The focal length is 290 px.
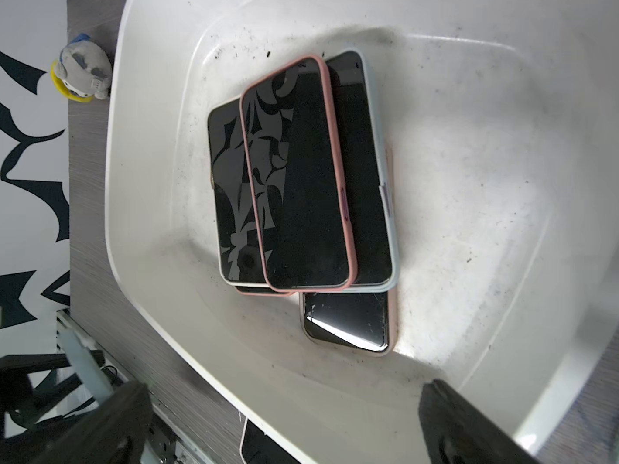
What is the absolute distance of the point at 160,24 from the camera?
9.76 inches

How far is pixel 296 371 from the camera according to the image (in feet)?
0.772

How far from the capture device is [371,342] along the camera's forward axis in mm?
223

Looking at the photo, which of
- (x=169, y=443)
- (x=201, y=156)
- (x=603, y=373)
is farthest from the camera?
(x=169, y=443)

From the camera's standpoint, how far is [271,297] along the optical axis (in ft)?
0.936

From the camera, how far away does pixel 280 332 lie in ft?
0.877

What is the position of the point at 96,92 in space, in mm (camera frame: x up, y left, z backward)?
(184, 301, -395)

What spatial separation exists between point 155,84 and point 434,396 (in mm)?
314

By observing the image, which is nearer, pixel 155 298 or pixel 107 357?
pixel 155 298

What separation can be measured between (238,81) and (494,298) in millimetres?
272

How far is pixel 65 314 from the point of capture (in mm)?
596

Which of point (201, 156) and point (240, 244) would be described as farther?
point (201, 156)

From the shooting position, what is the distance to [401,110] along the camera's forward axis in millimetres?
205

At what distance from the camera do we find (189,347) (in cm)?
24.0

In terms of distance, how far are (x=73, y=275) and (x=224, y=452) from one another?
17.22 inches

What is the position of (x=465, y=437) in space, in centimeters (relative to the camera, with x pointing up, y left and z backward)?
(-4.7, -3.9, -7.6)

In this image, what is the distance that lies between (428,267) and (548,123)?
0.329 ft

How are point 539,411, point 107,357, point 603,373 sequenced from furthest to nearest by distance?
point 107,357
point 603,373
point 539,411

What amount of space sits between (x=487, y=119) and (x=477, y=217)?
0.055 m

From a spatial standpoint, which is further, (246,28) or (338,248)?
(246,28)

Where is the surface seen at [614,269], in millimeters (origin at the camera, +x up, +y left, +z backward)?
(-12, -101, -103)

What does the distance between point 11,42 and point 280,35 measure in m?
0.520

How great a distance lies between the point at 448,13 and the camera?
6.95 inches
